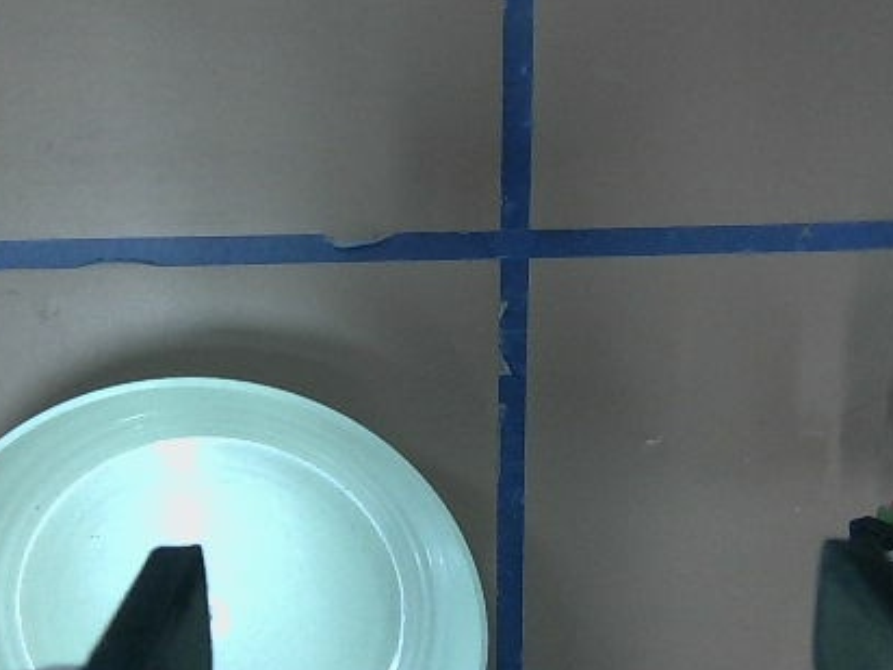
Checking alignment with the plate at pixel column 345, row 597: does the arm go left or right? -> left
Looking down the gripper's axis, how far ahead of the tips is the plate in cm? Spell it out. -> nineteen centimetres
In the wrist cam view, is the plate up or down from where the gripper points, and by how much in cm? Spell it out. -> ten centimetres down
